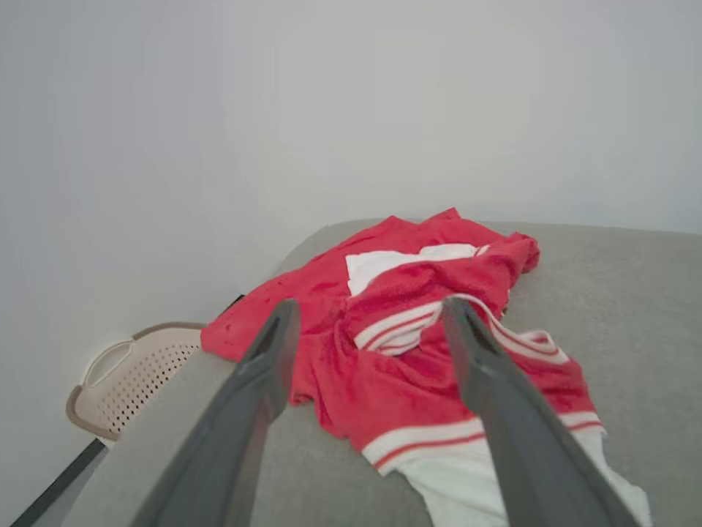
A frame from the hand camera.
excess range of point [58, 354] relative to point [648, 423] (centimeters) ... 49
camera distance difference point [677, 357] vs point [668, 448] (centimeters) ... 5
Euclidean distance point [412, 493] to point [39, 379] (centimeters) ... 77
camera range to point [39, 379] (centimeters) ... 68
distance from camera to point [412, 493] (centimeters) ... 21
point [161, 448] distance from viewpoint (centimeters) ... 27
